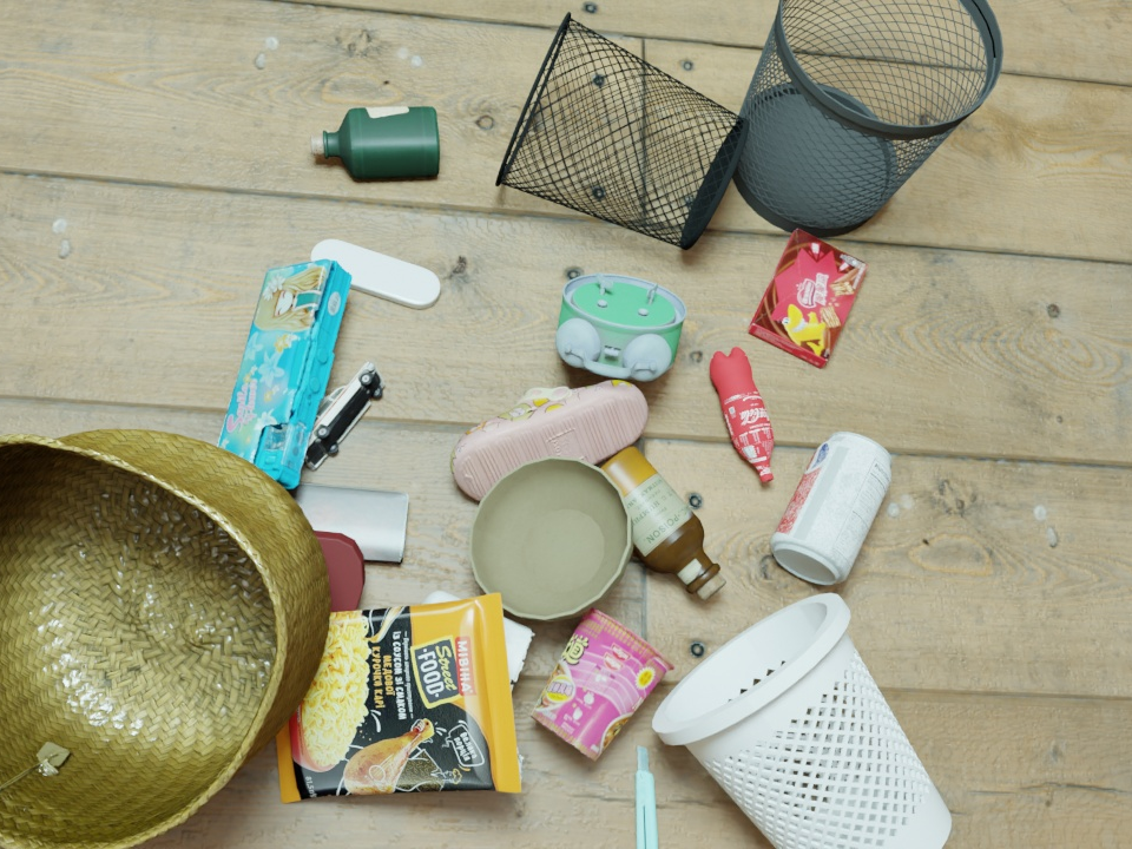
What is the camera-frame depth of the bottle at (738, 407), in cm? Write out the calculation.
Edge pixels: (723, 352), (766, 483)
Physical span parallel to the image plane: about 14.0 cm
Apparent span = sqrt((766 - 723)^2 + (483 - 352)^2) = 138 px
Focal length: about 1080 px
Depth = focal length * physical span / apparent span = 1080 * 14.0 / 138 = 109.6 cm
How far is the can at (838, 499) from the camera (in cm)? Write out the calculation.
Edge pixels: (867, 438), (799, 578)
Physical span parallel to the image plane: about 15.1 cm
Apparent span = sqrt((867 - 799)^2 + (578 - 438)^2) = 156 px
Depth = focal length * physical span / apparent span = 1080 * 15.1 / 156 = 104.5 cm
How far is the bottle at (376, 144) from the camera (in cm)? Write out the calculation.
Edge pixels: (311, 146), (439, 141)
Physical span parallel to the image plane: about 13.4 cm
Apparent span = sqrt((439 - 311)^2 + (146 - 141)^2) = 128 px
Depth = focal length * physical span / apparent span = 1080 * 13.4 / 128 = 113.1 cm
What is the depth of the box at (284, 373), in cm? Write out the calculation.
Edge pixels: (326, 259), (266, 473)
Physical span parallel to the image plane: about 21.1 cm
Apparent span = sqrt((326 - 266)^2 + (473 - 259)^2) = 222 px
Depth = focal length * physical span / apparent span = 1080 * 21.1 / 222 = 102.6 cm
